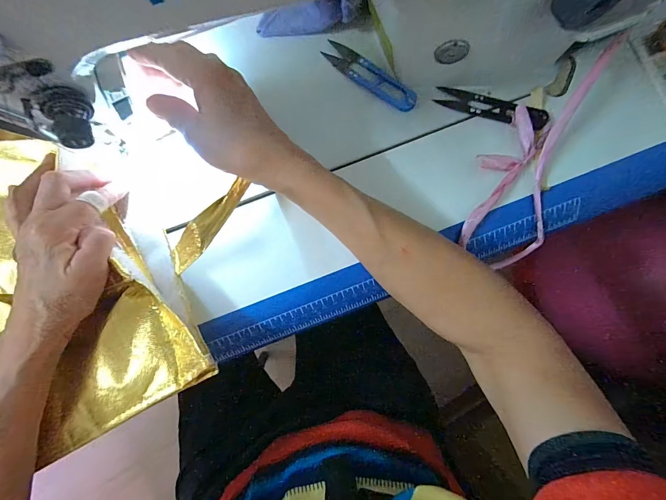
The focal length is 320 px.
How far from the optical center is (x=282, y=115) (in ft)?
0.99

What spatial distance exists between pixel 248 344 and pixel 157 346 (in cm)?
7.4

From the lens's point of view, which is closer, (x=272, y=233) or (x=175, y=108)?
(x=175, y=108)

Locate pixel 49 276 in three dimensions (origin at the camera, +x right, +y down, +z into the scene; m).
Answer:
(-0.202, 0.019, 0.229)

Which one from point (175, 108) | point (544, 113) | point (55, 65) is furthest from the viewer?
point (544, 113)

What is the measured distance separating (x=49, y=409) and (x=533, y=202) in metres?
0.43

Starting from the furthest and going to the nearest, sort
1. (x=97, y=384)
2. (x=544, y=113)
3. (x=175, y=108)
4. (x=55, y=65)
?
(x=544, y=113) → (x=97, y=384) → (x=175, y=108) → (x=55, y=65)

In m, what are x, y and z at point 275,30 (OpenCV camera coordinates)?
(-0.054, -0.207, 0.303)

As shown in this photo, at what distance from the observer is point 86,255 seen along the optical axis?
23.5cm

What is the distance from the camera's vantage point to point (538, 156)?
11.16 inches

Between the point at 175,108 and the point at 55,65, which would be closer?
the point at 55,65

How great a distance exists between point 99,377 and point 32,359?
4.5cm

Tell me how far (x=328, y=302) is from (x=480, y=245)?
14.7 cm

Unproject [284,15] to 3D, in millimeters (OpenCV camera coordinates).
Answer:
(-45, -217, 297)

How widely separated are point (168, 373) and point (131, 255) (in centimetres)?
10.8

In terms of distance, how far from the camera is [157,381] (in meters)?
0.26

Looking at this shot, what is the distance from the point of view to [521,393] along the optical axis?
0.22 meters

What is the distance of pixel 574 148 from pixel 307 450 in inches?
16.45

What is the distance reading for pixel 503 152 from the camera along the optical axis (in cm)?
28.4

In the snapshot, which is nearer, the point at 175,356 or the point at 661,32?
the point at 175,356

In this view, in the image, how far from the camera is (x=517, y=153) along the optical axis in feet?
0.93

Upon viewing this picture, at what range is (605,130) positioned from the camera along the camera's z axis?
297 mm

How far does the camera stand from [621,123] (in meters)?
0.30
